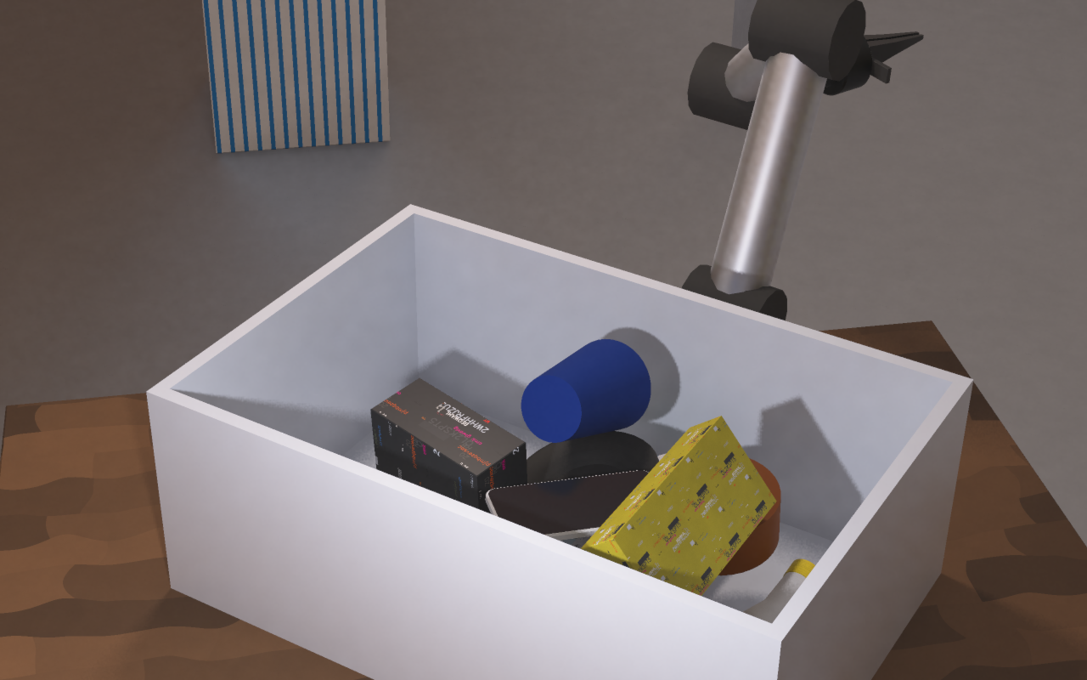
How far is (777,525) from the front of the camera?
5.287 feet

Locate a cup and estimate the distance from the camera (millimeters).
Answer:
(588, 393), 1609 millimeters

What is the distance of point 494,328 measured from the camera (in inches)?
73.68

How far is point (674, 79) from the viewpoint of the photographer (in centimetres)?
422.6

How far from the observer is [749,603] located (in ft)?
5.543

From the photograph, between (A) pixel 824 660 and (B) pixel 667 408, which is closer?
(A) pixel 824 660

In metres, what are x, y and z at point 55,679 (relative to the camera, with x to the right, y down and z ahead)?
(-0.424, 0.295, 1.597)

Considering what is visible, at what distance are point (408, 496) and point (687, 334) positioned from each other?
1.284 ft

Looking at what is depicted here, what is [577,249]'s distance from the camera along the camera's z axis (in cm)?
356.0

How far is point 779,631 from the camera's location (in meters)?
1.335

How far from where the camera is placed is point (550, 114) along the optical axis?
4063 millimetres

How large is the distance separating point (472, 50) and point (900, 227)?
121.2 centimetres

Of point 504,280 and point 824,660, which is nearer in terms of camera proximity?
point 824,660

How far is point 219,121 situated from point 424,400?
7.601 feet

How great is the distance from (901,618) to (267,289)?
1.993 m

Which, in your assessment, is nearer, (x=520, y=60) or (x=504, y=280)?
(x=504, y=280)

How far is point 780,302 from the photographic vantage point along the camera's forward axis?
73.84 inches

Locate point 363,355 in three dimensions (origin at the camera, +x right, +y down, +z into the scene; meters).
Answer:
(-0.182, 0.016, 1.851)
